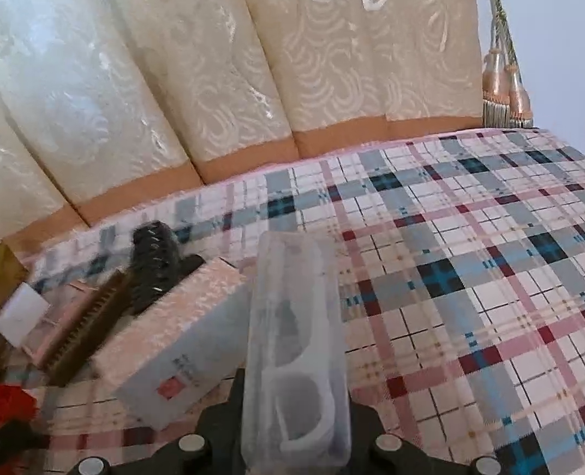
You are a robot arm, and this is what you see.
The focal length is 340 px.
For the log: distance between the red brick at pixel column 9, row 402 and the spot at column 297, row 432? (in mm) 179 millimetres
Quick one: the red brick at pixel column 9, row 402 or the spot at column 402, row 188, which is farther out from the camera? the spot at column 402, row 188
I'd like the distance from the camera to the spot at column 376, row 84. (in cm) 27.6 centimetres
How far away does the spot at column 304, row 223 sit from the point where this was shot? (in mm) 238 millimetres
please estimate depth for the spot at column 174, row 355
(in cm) 12.3 centimetres
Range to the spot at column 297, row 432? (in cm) 7.0 centimetres
